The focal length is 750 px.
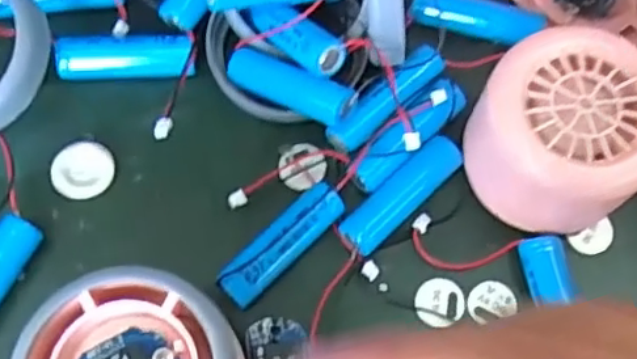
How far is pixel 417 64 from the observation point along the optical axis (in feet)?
0.88

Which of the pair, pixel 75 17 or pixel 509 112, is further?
pixel 75 17

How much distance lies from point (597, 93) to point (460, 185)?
5.8 centimetres

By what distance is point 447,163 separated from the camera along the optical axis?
26.2 centimetres

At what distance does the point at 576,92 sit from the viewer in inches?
8.89

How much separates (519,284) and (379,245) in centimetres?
5.0

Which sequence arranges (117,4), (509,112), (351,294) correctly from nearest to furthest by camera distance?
(509,112)
(351,294)
(117,4)

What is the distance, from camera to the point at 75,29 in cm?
27.5

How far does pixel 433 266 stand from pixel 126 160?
0.12 metres

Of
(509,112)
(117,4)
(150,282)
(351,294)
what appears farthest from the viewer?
(117,4)

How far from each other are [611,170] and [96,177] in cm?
17.1

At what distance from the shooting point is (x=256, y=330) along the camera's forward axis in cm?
24.7

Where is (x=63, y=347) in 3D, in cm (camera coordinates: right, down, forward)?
(-6.8, 4.5, 20.2)

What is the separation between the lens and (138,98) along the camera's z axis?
0.27 metres

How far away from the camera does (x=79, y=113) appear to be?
27.2 cm

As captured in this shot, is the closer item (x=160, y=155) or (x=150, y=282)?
(x=150, y=282)

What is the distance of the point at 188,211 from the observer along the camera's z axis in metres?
0.27

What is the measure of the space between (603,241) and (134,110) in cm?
17.4

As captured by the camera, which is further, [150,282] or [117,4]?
[117,4]

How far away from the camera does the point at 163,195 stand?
27.0 centimetres

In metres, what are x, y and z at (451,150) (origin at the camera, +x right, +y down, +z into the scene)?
(0.047, -0.010, 0.262)

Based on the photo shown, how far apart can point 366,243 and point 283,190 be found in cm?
3.7

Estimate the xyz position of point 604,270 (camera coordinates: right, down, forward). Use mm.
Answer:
(101, 32, 264)
